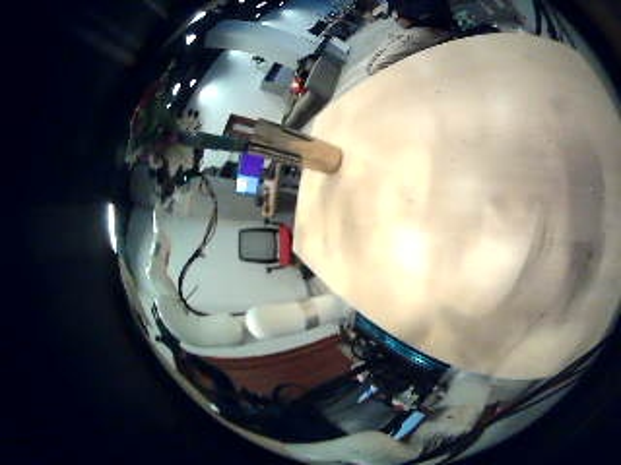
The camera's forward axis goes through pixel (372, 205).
pixel (280, 206) compared to pixel (486, 258), nearer:
pixel (486, 258)
pixel (373, 90) z distance from camera:
41.3cm
pixel (356, 181) observed depth:
40.7cm
farther one between pixel (365, 293) and pixel (466, 245):
pixel (365, 293)
distance from camera to pixel (400, 210):
29.8cm
